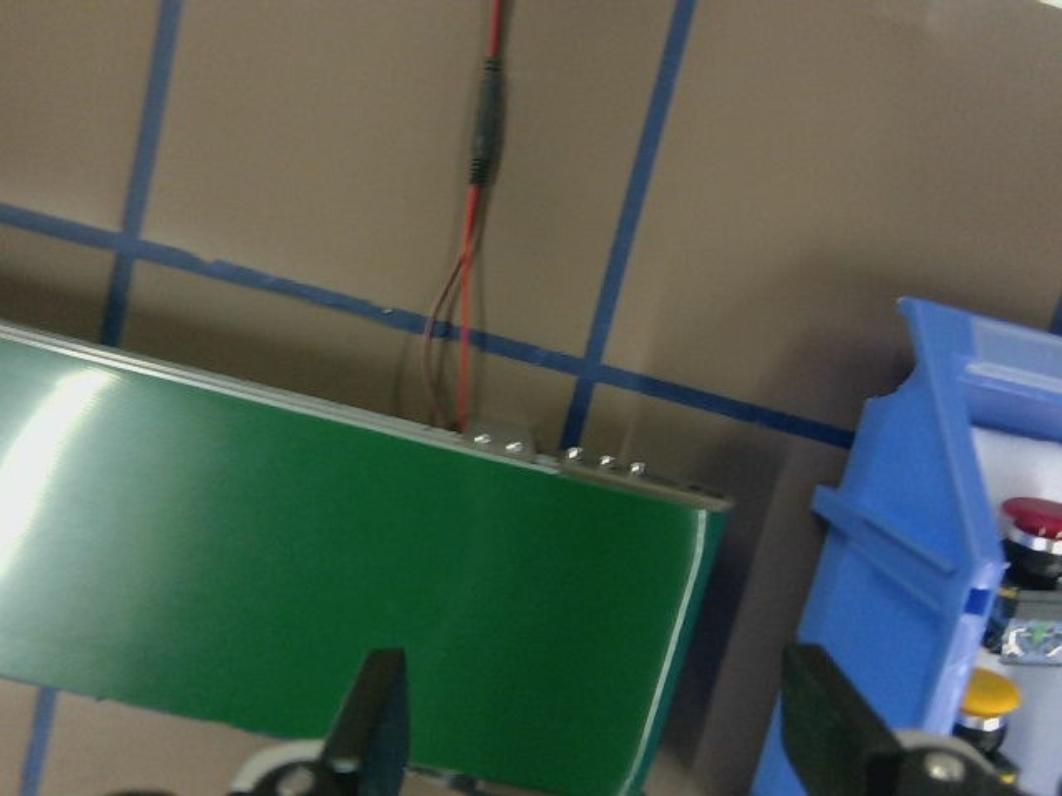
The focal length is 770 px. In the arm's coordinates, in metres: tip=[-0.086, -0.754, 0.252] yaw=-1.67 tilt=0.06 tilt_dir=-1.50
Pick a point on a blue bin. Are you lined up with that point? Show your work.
Blue bin: pixel (901, 596)
Going straight down, the gripper lands at: (542, 495)
Gap right in the image ≈ 0.150 m
Gap up in the image ≈ -0.044 m
Image right, in the arm's axes = (cos(yaw), sin(yaw)) = (cos(-1.67), sin(-1.67)) = (-0.099, -0.995)
Image up, in the arm's axes = (-sin(yaw), cos(yaw)) = (0.995, -0.099)
Move = gap right · image right + gap up · image up = 0.150 · (-0.099, -0.995) + (-0.044) · (0.995, -0.099) = (-0.059, -0.145) m
Goal = tip + move = (-0.086, -0.754) + (-0.059, -0.145) = (-0.145, -0.899) m
Distance to move = √((-0.059)² + (-0.145)²) = 0.157 m
Lined up (within 0.02 m)? 0.157 ≥ 0.02, so no
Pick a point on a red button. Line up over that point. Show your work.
Red button: pixel (1037, 514)
Going straight down, the gripper lands at: (542, 495)
Gap right in the image ≈ 0.240 m
Gap up in the image ≈ -0.023 m
Image right, in the arm's axes = (cos(yaw), sin(yaw)) = (cos(-1.67), sin(-1.67)) = (-0.099, -0.995)
Image up, in the arm's axes = (-sin(yaw), cos(yaw)) = (0.995, -0.099)
Move = gap right · image right + gap up · image up = 0.240 · (-0.099, -0.995) + (-0.023) · (0.995, -0.099) = (-0.047, -0.237) m
Goal = tip + move = (-0.086, -0.754) + (-0.047, -0.237) = (-0.133, -0.991) m
Distance to move = √((-0.047)² + (-0.237)²) = 0.242 m
Already lined up (within 0.02 m)? 0.242 ≥ 0.02, so no
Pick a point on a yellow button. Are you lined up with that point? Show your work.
Yellow button: pixel (993, 695)
Going straight down, the gripper lands at: (542, 495)
Gap right in the image ≈ 0.219 m
Gap up in the image ≈ -0.113 m
Image right, in the arm's axes = (cos(yaw), sin(yaw)) = (cos(-1.67), sin(-1.67)) = (-0.099, -0.995)
Image up, in the arm's axes = (-sin(yaw), cos(yaw)) = (0.995, -0.099)
Move = gap right · image right + gap up · image up = 0.219 · (-0.099, -0.995) + (-0.113) · (0.995, -0.099) = (-0.134, -0.207) m
Goal = tip + move = (-0.086, -0.754) + (-0.134, -0.207) = (-0.220, -0.961) m
Distance to move = √((-0.134)² + (-0.207)²) = 0.247 m
Lined up (within 0.02 m)? 0.247 ≥ 0.02, so no
